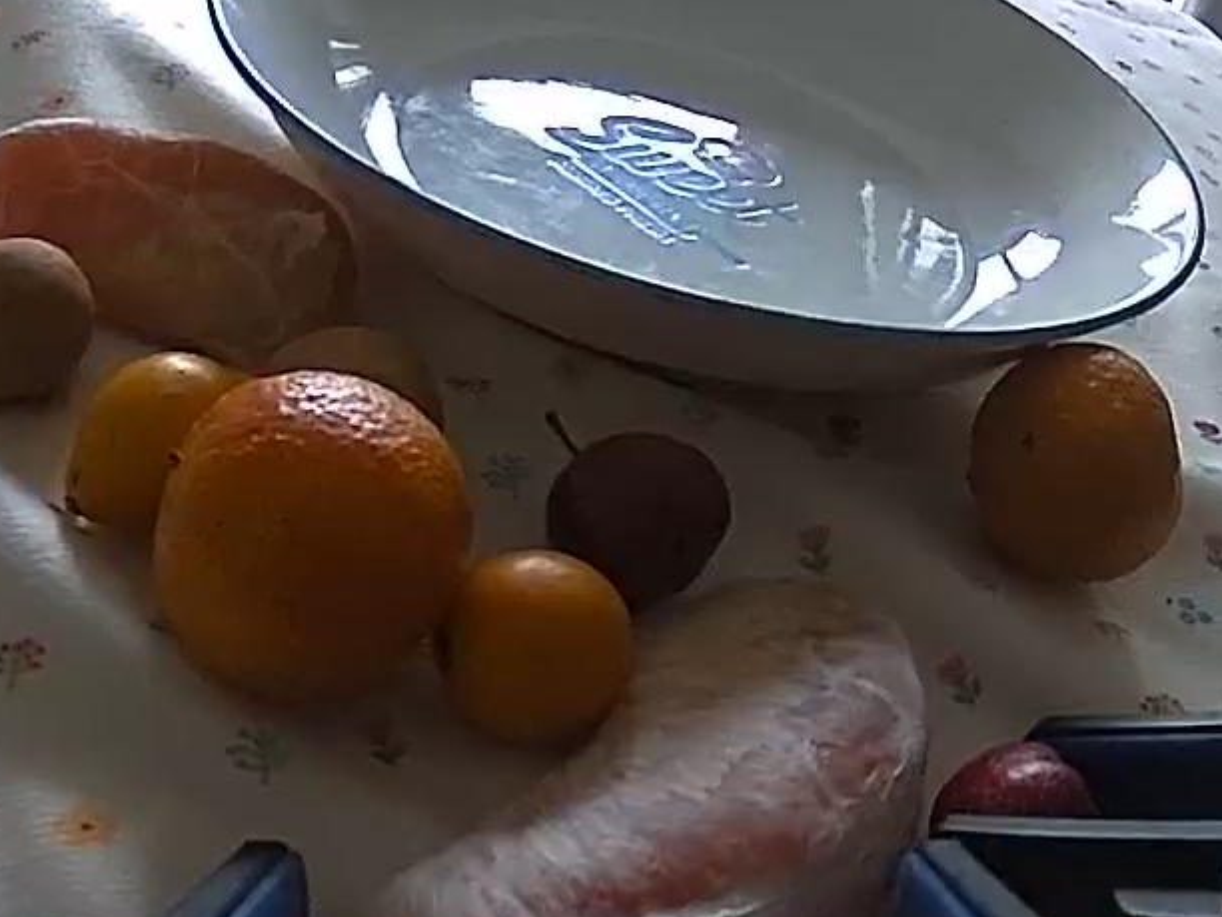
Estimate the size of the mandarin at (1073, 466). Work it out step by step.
True size ≈ 3.9 cm
Opposite edges: (1050, 348), (1097, 583)
Size in the image = sqrt((1097 - 1050)^2 + (583 - 348)^2) = 240 px
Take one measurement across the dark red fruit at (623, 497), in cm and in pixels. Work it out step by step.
True size ≈ 2.5 cm
Opposite edges: (573, 456), (707, 564)
Size in the image = sqrt((707 - 573)^2 + (564 - 456)^2) = 172 px
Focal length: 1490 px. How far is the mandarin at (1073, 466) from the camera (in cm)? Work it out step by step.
Distance from the camera = focal length * true size / size in the image = 1490 * 3.9 / 240 = 24.2 cm
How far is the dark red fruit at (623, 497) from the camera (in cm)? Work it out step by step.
Distance from the camera = focal length * true size / size in the image = 1490 * 2.5 / 172 = 21.7 cm
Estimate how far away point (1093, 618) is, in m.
0.238
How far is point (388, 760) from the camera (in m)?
0.185
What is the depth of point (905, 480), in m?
0.248
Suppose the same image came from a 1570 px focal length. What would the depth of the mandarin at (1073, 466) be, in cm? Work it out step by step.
Distance from the camera = focal length * true size / size in the image = 1570 * 3.9 / 240 = 25.5 cm
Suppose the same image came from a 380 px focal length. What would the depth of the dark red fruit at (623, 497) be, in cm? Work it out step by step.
Distance from the camera = focal length * true size / size in the image = 380 * 2.5 / 172 = 5.5 cm
